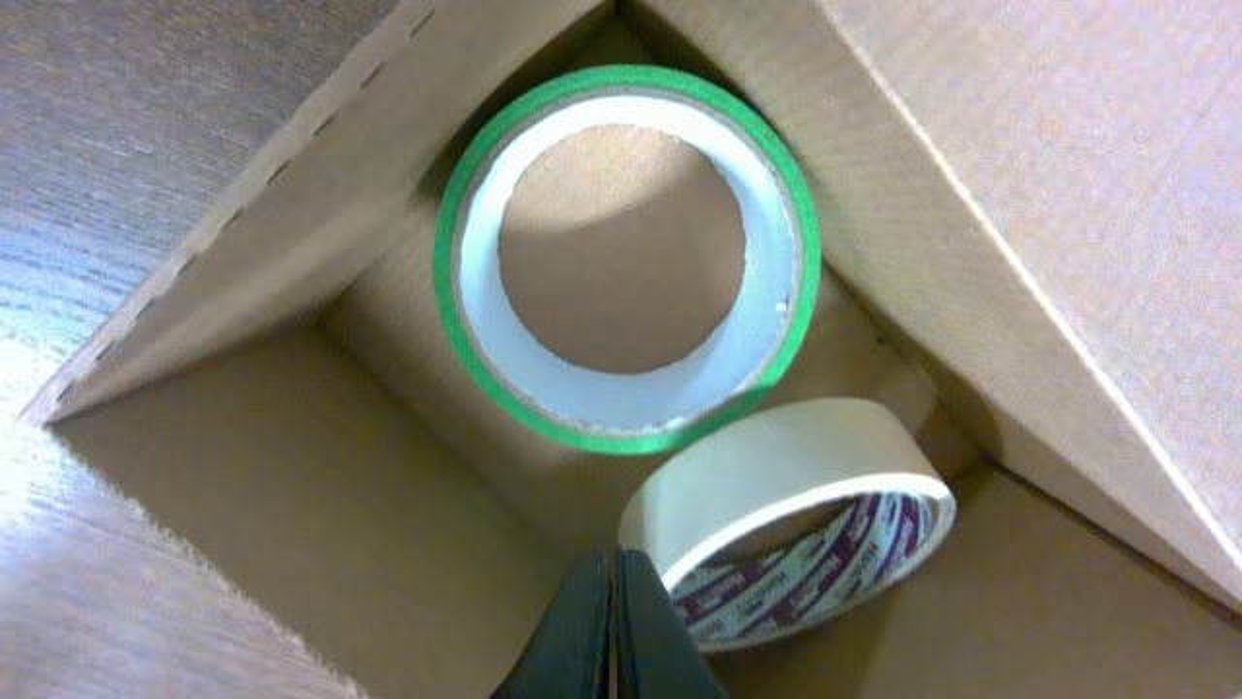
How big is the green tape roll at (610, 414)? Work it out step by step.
Actual size ≈ 9.6 cm
Edge pixels: (626, 66), (626, 453)
Size in the image = 453 − 66 = 387 px
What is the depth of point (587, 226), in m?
0.195
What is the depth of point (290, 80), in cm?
18.5
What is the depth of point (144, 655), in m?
0.228
